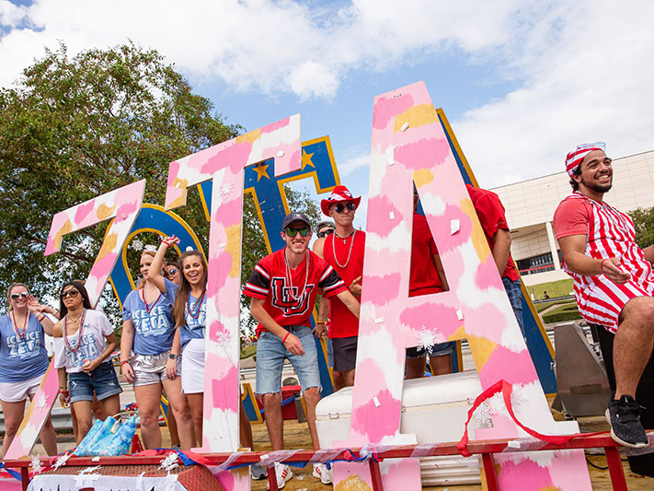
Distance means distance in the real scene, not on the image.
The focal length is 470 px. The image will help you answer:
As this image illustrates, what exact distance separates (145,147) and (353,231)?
823cm

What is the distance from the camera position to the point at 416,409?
104 inches

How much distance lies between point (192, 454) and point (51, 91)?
11374 mm

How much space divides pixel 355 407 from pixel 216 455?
931 millimetres

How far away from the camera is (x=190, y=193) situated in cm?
1148

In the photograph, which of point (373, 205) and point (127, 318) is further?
point (127, 318)

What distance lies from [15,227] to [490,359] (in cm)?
1146

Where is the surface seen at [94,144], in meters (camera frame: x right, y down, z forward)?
(-5.29, -2.30, 10.58)

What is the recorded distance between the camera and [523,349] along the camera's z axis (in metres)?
2.50

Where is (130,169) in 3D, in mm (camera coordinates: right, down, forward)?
(-4731, -1813, 11203)

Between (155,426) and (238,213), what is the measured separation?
1.91 meters

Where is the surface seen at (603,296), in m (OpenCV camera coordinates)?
(1.45, 0.27, 2.46)

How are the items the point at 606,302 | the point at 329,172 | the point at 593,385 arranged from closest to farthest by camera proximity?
1. the point at 606,302
2. the point at 593,385
3. the point at 329,172

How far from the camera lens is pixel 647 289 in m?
2.46

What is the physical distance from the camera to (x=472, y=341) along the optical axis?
258cm

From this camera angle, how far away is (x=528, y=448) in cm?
217

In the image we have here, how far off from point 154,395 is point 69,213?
2265 millimetres

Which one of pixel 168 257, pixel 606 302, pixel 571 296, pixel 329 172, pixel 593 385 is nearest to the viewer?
pixel 606 302

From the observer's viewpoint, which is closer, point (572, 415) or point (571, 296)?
point (572, 415)

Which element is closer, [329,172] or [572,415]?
[572,415]

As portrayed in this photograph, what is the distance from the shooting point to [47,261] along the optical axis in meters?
11.4

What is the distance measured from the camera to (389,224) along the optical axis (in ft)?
9.95

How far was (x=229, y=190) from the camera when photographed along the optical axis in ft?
11.9
